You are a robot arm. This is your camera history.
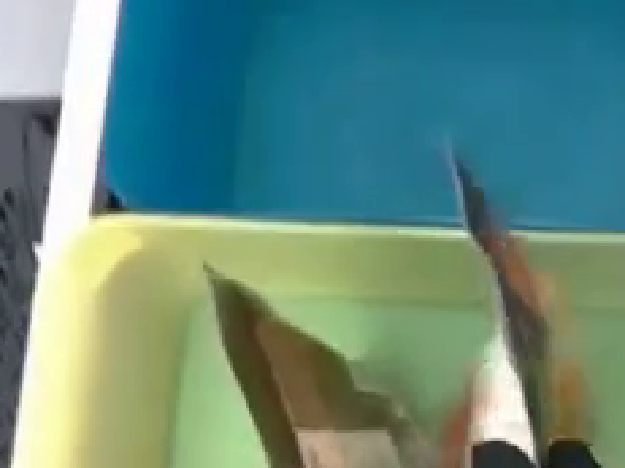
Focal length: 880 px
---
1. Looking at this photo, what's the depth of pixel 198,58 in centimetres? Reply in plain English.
It's about 28 cm away.
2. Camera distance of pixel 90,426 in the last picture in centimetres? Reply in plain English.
Looks like 25 cm.
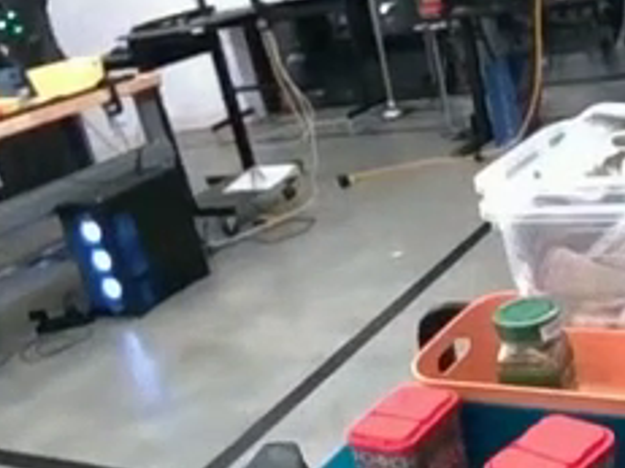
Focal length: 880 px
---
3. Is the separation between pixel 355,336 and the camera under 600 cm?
Yes
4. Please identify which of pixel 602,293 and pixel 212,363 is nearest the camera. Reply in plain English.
Pixel 602,293, by the look of it.
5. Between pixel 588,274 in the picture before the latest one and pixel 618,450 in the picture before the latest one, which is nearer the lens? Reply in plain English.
Pixel 588,274 in the picture before the latest one is nearer.
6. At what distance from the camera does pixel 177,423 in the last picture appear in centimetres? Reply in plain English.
Looks like 263 cm.
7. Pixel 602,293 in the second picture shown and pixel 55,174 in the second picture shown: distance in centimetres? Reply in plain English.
About 346 cm apart.
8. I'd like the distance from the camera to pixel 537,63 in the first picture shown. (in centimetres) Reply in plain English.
29 cm.
